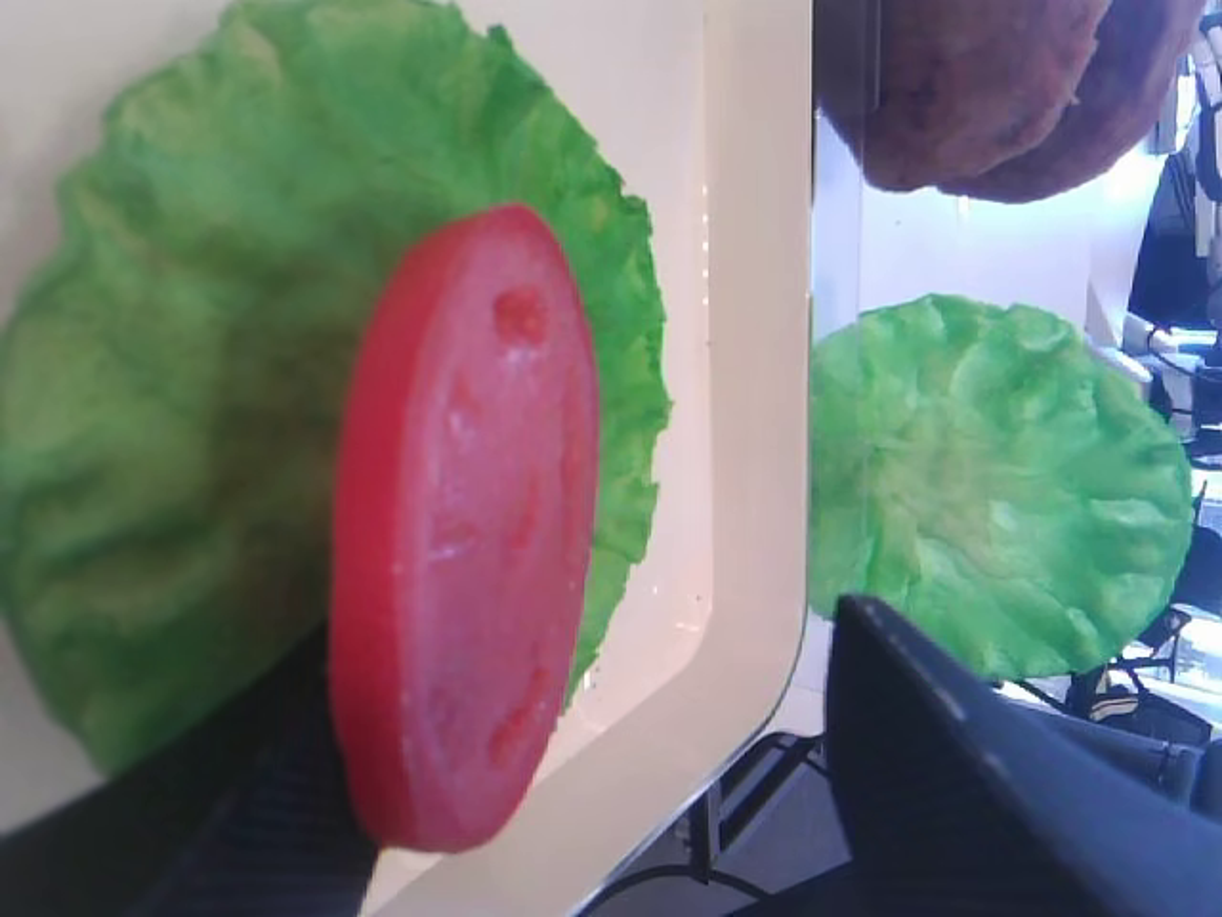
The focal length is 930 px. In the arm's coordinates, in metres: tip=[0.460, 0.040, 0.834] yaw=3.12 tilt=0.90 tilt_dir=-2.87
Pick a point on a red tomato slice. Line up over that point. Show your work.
Red tomato slice: at (468, 449)
Where the gripper would land: (429, 576)
Offset right in the image ≈ -0.027 m (measured in the arm's xy plane; from this camera angle, the point appears right of the landing spot)
Offset up in the image ≈ 0.028 m
Image right, in the arm's axes = (cos(yaw), sin(yaw)) = (cos(3.12), sin(3.12)) = (-1.000, 0.022)
Image up, in the arm's axes = (-sin(yaw), cos(yaw)) = (-0.022, -1.000)
Move = offset right * image right + offset up * image up = -0.027 * (-1.000, 0.022) + 0.028 * (-0.022, -1.000) = (0.026, -0.029) m
New position = tip + move = (0.460, 0.040) + (0.026, -0.029) = (0.486, 0.011) m
Distance to move = sqrt(0.026^2 + (-0.029)^2) = 0.039 m
Lined up before the move (within 0.02 m)? 0.039 >= 0.02, so no
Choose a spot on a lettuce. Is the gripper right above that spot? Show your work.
Lettuce: at (1003, 491)
Where the gripper would land: (429, 576)
Offset right in the image ≈ 0.185 m
Offset up in the image ≈ -0.015 m (measured in the arm's xy plane; from this camera angle, the point appears above the landing spot)
Image right, in the arm's axes = (cos(yaw), sin(yaw)) = (cos(3.12), sin(3.12)) = (-1.000, 0.022)
Image up, in the arm's axes = (-sin(yaw), cos(yaw)) = (-0.022, -1.000)
Move = offset right * image right + offset up * image up = 0.185 * (-1.000, 0.022) + (-0.015) * (-0.022, -1.000) = (-0.185, 0.019) m
New position = tip + move = (0.460, 0.040) + (-0.185, 0.019) = (0.275, 0.059) m
Distance to move = sqrt((-0.185)^2 + 0.019^2) = 0.186 m
Lined up (within 0.02 m)? 0.186 >= 0.02, so no
